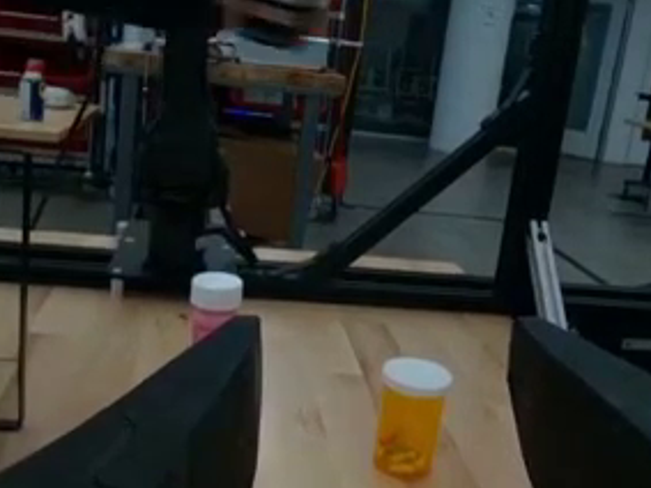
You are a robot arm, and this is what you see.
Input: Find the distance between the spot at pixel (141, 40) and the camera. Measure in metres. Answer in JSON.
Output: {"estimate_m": 2.534}
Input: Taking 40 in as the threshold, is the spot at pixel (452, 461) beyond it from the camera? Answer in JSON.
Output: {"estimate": false}
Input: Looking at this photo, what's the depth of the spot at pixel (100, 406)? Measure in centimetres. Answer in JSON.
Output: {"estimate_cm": 53.2}
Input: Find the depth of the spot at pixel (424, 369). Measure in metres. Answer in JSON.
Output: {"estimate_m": 0.485}
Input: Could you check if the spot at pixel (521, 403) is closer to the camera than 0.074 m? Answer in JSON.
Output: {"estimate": false}
